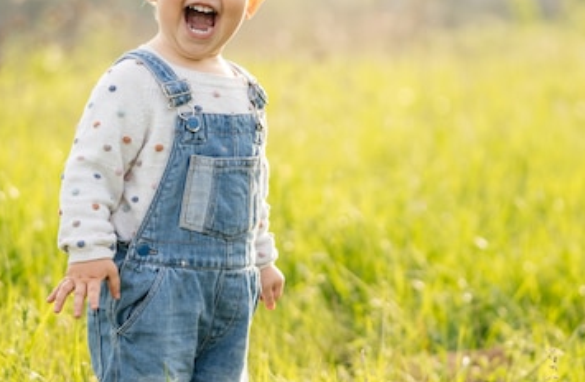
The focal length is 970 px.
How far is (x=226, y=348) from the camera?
2261mm

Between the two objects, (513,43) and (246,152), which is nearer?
(246,152)

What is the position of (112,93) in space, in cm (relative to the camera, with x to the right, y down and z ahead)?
(-38, -21, 210)

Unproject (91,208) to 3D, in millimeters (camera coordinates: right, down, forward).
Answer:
(-416, 36, 2039)

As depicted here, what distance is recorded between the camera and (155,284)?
6.80ft

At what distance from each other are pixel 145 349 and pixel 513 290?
201cm

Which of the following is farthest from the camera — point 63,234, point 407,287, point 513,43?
point 513,43

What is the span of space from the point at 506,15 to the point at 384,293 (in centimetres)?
2853

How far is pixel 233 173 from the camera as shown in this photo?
215cm

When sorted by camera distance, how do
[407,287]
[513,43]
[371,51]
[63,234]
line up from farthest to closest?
[513,43]
[371,51]
[407,287]
[63,234]

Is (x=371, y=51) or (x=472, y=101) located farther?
(x=371, y=51)

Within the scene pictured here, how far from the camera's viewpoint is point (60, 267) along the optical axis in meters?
3.34

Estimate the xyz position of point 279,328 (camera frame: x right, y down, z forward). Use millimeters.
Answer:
(-44, 467, 3320)

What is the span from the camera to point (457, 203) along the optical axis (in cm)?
467

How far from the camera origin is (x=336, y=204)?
4.21m

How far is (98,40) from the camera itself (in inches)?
370

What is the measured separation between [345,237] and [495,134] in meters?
2.37

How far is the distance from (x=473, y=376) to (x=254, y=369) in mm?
691

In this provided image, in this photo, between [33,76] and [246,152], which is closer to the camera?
[246,152]

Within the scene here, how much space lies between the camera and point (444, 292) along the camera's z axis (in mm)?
3615

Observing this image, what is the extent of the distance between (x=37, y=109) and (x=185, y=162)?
416 cm

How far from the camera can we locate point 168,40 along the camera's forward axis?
7.19ft

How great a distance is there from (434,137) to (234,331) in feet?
12.6
